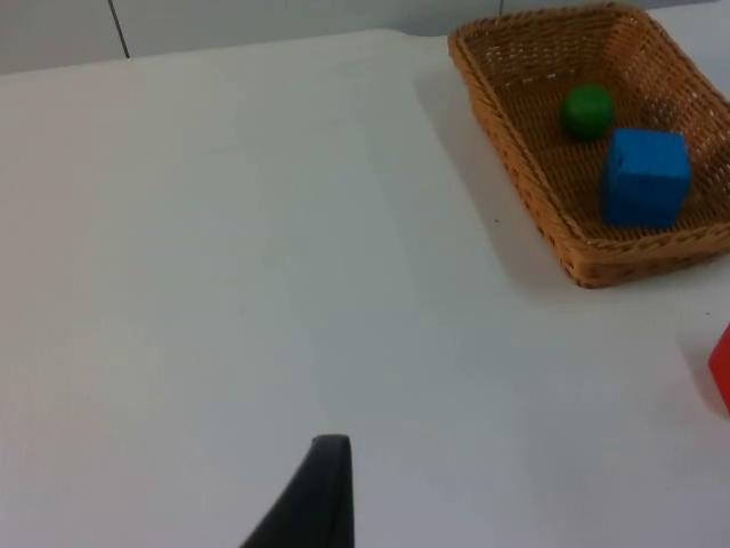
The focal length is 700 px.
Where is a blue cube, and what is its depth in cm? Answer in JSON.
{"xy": [647, 170], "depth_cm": 49.0}
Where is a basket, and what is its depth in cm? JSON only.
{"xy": [520, 62], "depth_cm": 64.9}
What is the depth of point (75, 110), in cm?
66.7
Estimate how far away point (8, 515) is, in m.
0.408
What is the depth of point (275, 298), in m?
0.511
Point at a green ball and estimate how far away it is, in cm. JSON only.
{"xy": [586, 113], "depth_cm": 56.9}
